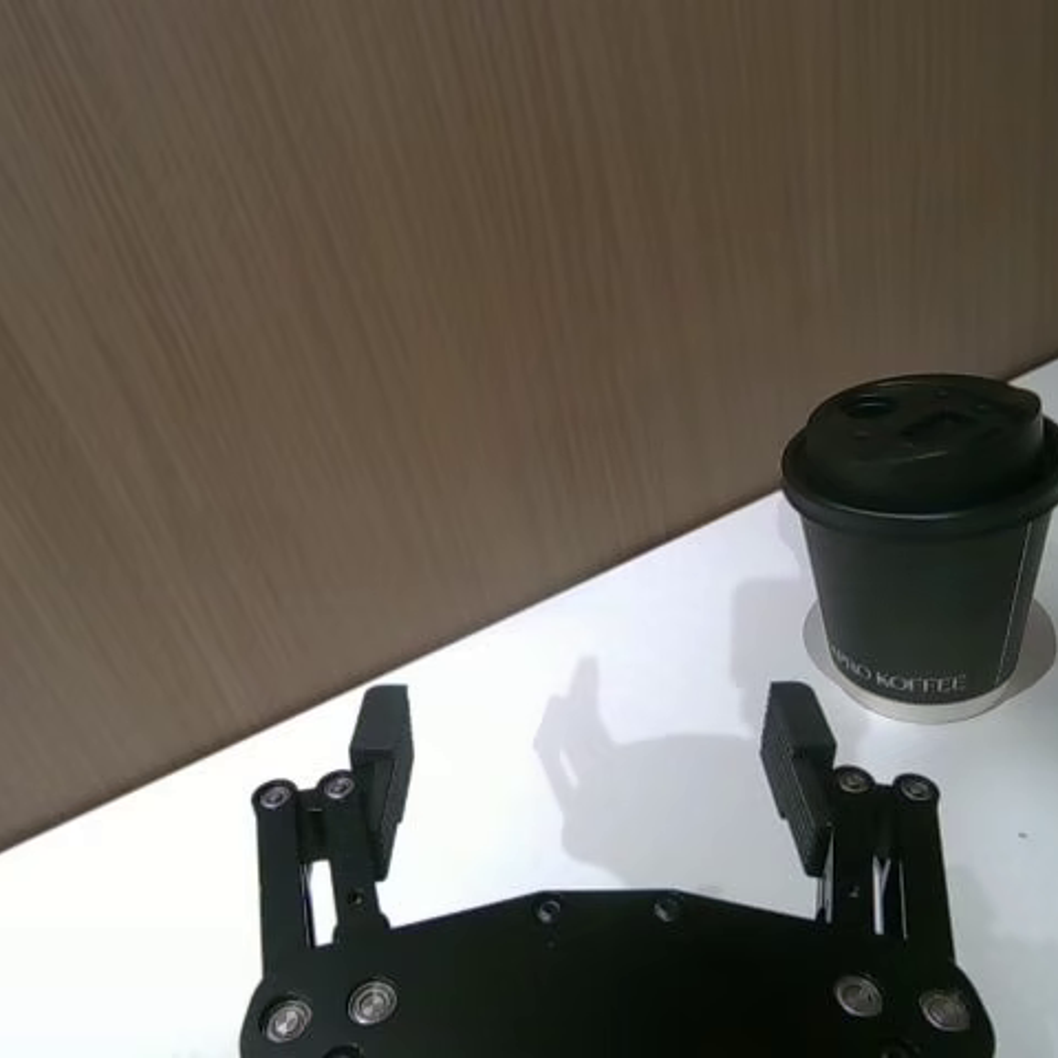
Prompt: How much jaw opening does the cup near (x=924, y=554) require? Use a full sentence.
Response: The cup near (x=924, y=554) has a width of 7.1 cm.

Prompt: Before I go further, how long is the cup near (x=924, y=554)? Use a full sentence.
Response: The longest side of the cup near (x=924, y=554) is approximately 11.3 cm.

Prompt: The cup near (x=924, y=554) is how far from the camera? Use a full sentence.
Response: The cup near (x=924, y=554) sits 26.1 cm from the camera.

